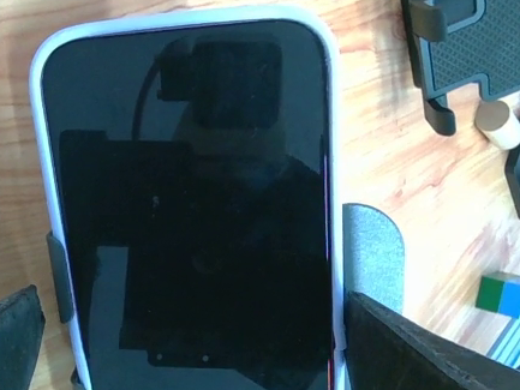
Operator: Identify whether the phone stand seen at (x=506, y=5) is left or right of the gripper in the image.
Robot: right
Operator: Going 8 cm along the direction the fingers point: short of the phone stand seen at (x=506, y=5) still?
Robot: yes
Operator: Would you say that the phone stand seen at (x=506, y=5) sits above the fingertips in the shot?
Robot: yes
